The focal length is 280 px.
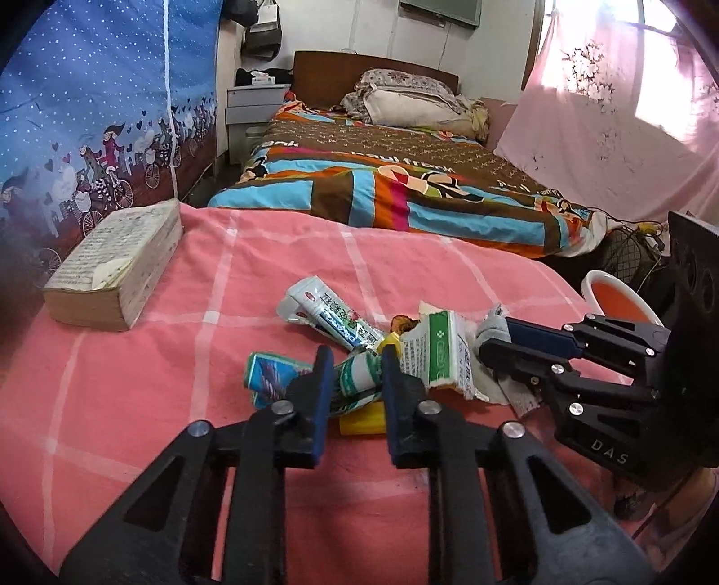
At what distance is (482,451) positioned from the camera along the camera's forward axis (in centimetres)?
6.1

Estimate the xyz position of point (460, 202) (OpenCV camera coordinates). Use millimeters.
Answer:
(232, -184, 554)

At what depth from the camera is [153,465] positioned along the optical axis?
4.6cm

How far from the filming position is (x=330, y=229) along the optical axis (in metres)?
0.250

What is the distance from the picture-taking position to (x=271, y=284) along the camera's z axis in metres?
0.181

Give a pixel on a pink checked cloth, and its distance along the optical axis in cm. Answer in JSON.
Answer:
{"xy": [134, 396], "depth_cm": 10.1}

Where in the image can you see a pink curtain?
(606, 134)

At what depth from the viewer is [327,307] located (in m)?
0.149

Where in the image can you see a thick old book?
[112,269]

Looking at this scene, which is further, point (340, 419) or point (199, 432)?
point (340, 419)

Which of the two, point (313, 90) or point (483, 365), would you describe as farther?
point (313, 90)

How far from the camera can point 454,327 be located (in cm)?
11.3

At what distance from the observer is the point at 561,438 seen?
0.261 ft

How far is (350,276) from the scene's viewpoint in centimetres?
20.1

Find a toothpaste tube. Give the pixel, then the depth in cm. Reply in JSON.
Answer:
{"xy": [327, 310], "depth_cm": 14.8}

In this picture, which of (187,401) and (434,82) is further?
(434,82)

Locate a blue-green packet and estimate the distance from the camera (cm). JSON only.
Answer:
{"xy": [269, 373], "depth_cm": 10.5}

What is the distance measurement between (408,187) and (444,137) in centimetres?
135.3

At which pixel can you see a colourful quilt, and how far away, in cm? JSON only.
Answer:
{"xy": [404, 189], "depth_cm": 52.4}

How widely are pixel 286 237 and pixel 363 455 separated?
0.182 m

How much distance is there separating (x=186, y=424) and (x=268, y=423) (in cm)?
6.9

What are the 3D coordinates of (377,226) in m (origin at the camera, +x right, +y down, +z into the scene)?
(0.042, -0.110, 0.491)

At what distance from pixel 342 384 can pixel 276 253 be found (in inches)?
5.33
